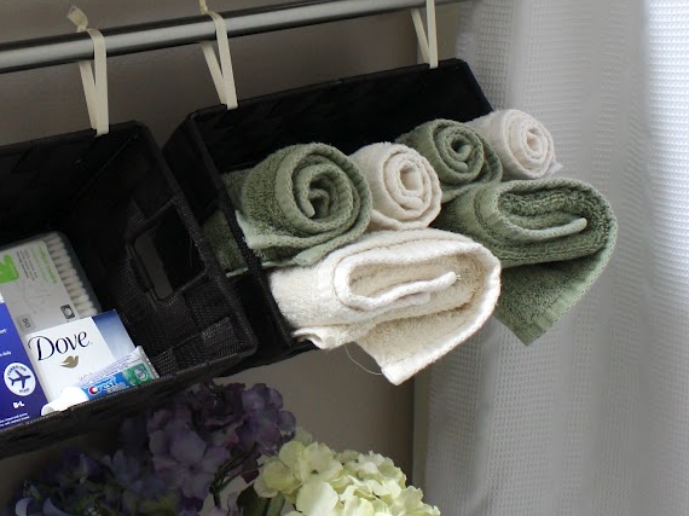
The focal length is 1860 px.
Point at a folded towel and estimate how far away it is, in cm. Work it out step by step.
Position in the image: (392, 296)
Edges: (278, 306), (498, 287)
Span in pixels = √((498 − 278)² + (306 − 287)²) = 221 px
True span ≈ 14.0 cm
Distance from the camera = focal length × true span / span in pixels = 1860 × 14.0 / 221 = 117.8 cm
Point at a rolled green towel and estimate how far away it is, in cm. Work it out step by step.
Position in the image: (537, 244)
Edges: (494, 185), (575, 301)
Span in pixels = √((575 − 494)² + (301 − 185)²) = 141 px
True span ≈ 9.5 cm
Distance from the camera = focal length × true span / span in pixels = 1860 × 9.5 / 141 = 125.3 cm
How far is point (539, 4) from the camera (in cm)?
139.2
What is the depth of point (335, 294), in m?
1.15
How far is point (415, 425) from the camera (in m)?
1.52
